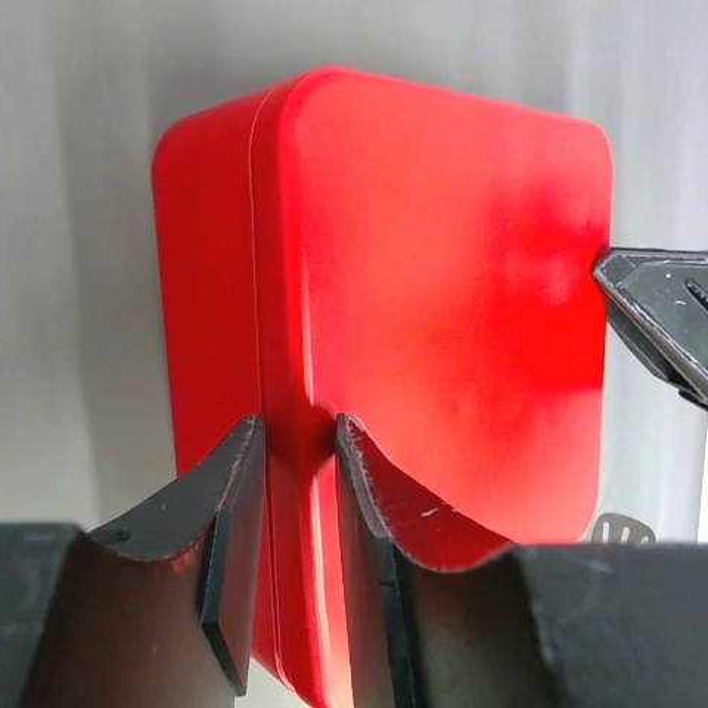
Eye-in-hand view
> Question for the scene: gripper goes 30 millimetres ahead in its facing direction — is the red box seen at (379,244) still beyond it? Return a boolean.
true
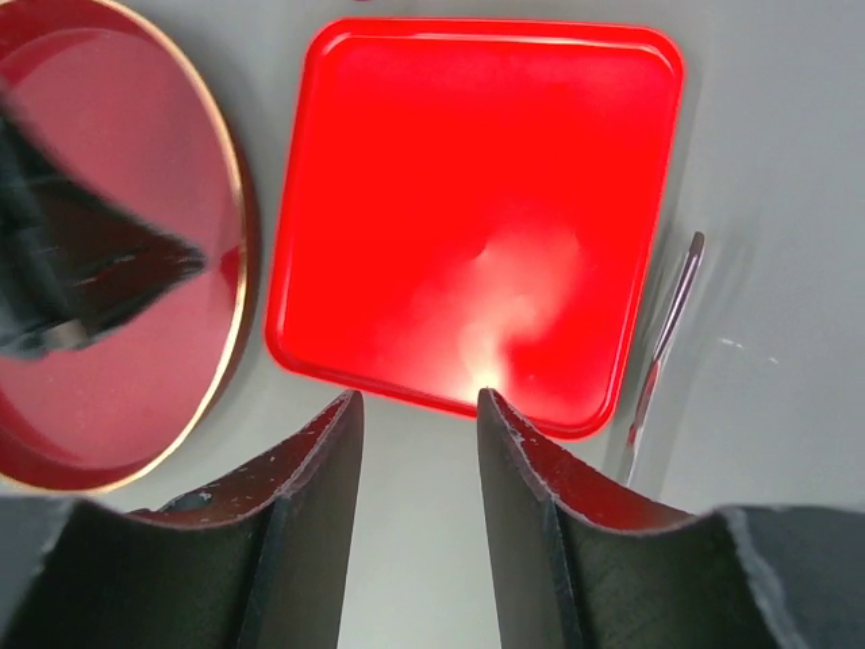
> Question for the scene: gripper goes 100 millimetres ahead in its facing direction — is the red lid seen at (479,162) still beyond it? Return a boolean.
true
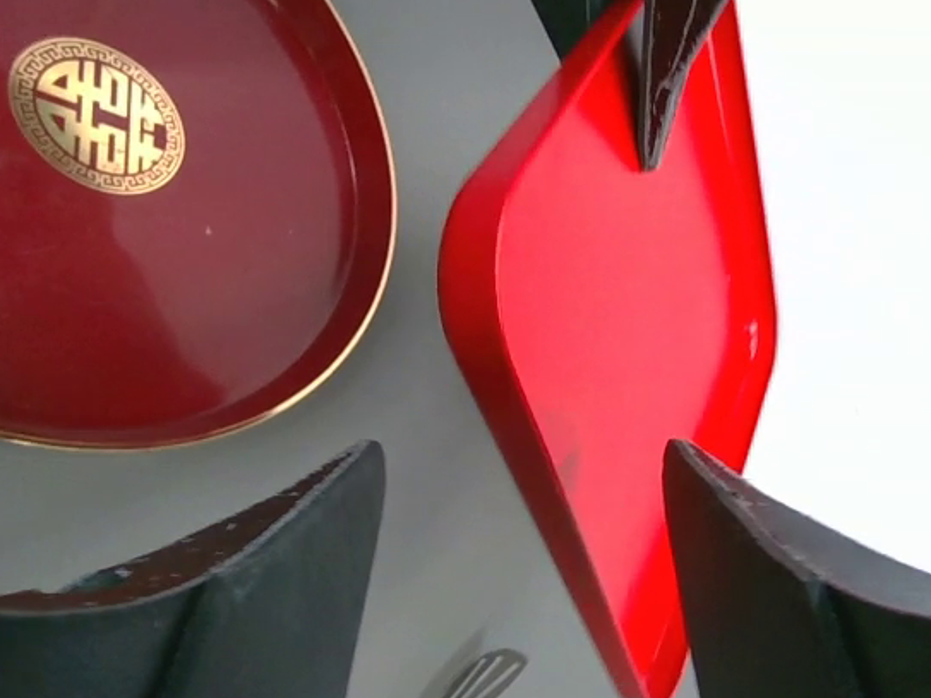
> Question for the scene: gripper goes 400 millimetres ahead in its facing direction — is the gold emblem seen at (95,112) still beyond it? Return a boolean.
false
